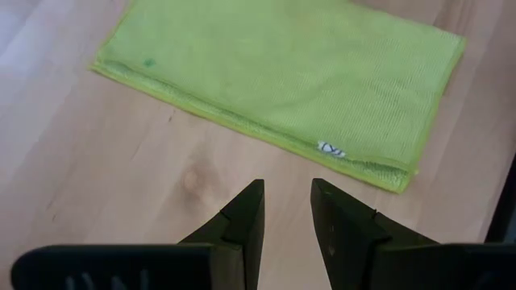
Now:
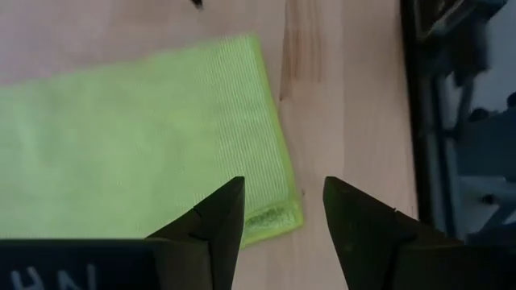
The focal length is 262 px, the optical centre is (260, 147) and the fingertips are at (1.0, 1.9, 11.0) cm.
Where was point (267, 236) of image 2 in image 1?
[370, 182]
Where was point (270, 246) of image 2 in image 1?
[366, 189]
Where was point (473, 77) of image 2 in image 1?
out of view
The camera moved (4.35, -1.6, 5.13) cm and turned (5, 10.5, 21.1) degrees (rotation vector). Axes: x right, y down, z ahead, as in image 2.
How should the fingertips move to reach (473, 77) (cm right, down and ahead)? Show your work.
Same point in image 1: out of view, so can't triangulate
Depth ≈ 17.0 cm
Right of the camera ≈ 14.1 cm
Down from the camera ≈ -4.6 cm
Offset = (right, down, depth) - fingertips = (14.1, -4.6, 17.0) - (1.0, 1.9, 11.0) = (13.1, -6.5, 6.0) cm
Would the fingertips close on that exact spot? no
